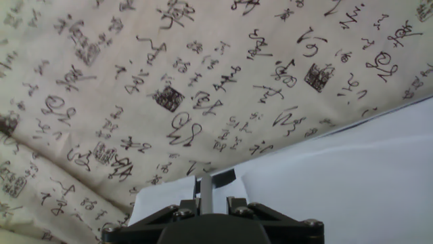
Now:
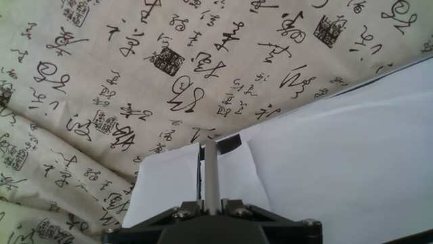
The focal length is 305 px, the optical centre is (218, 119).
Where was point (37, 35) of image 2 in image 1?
[48, 72]
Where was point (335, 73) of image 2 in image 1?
[324, 115]
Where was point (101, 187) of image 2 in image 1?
[96, 216]
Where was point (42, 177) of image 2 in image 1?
[38, 205]
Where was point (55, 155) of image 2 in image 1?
[54, 184]
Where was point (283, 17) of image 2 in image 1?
[276, 64]
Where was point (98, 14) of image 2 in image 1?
[107, 55]
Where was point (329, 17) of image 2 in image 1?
[318, 65]
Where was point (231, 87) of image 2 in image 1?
[227, 123]
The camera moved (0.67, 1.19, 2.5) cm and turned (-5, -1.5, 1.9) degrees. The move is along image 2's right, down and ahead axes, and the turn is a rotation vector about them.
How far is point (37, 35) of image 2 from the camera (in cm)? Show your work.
Match in image 1: (48, 72)
Lens distortion: small
With the camera's turn undone = (48, 72) rotated by (5, 1.5, -1.9) degrees = (54, 51)
Disparity in x = 54 − 37 = 17 px
Pixels from centre = 54 − 218 = -164 px
Depth = (focal length × move right − pixels from centre × move ahead) / disparity = (305 × 0.67 − (-164) × 2.5) / 17 = (204.35 − (-410)) / 17 = 614.35 / 17 = 36.1 cm
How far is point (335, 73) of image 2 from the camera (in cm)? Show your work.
Match in image 1: (324, 115)
Lens distortion: small
With the camera's turn undone = (324, 115) rotated by (5, 1.5, -1.9) degrees = (333, 84)
Disparity in y = 84 − 73 = 11 px
Pixels from centre = 84 − 119 = -35 px
Depth = (focal length × move down − pixels from centre × move ahead) / disparity = (305 × 1.19 − (-35) × 2.5) / 11 = (362.95 − (-87.5)) / 11 = 450.45 / 11 = 40.9 cm
